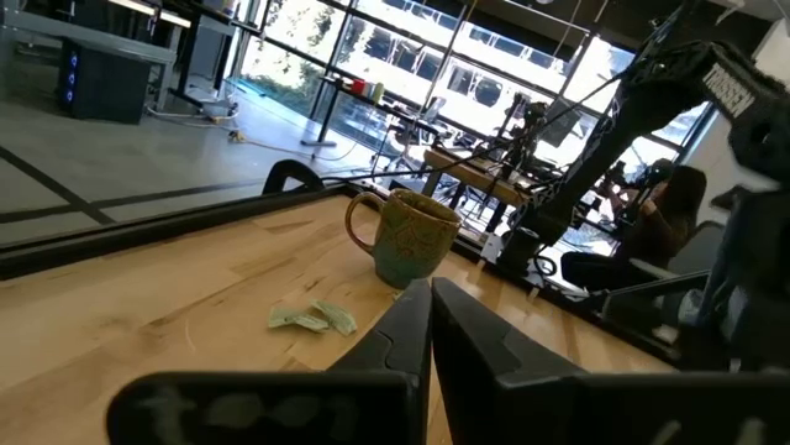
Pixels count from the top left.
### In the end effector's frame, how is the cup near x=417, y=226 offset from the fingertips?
Right 0.014 m, down 0.115 m and forward 0.373 m.

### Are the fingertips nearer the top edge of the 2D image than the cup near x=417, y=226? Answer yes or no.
No.

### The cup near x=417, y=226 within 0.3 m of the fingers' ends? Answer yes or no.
No.

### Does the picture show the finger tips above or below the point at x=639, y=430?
Above.

